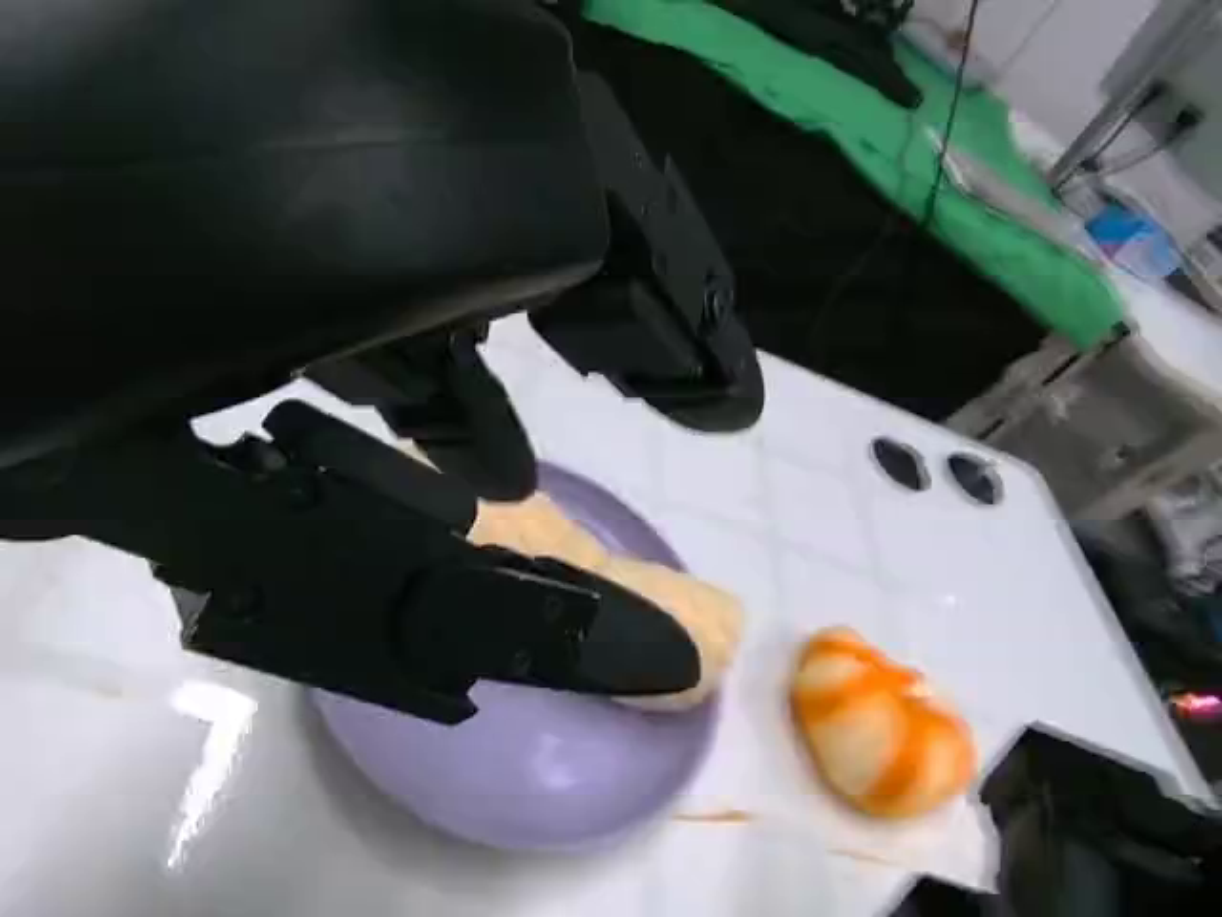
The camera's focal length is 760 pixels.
> Please check if the toy's width goes beyond 200 millimeters. Format: JSON
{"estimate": false}
> the plate vs the toy, which is further away
Format: JSON
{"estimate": "toy"}
